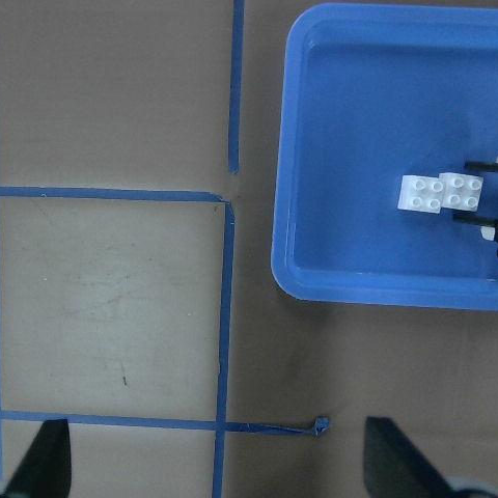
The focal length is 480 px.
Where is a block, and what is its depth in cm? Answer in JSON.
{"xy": [420, 191], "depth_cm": 44.5}
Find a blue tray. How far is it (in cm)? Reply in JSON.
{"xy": [397, 92], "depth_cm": 45.4}
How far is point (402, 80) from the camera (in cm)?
45.3
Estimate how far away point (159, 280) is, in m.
0.49
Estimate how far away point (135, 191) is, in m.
0.48
